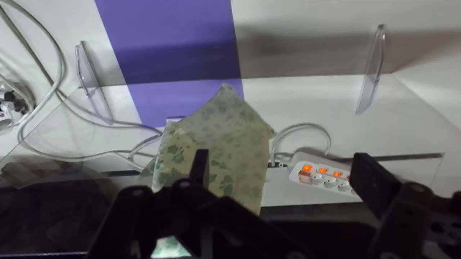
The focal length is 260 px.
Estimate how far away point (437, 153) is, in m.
0.714
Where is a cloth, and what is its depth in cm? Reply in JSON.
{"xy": [231, 140], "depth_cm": 38.1}
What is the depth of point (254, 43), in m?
0.553
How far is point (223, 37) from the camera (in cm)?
54.7
